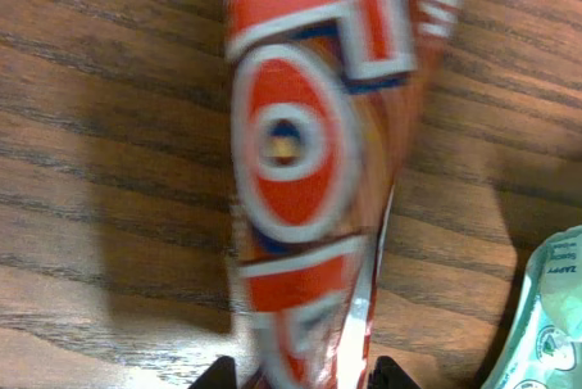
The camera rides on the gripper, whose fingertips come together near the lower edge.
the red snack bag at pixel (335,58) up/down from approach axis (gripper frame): Up: 2.7 inches
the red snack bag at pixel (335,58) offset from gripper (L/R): Right: 0.2 inches
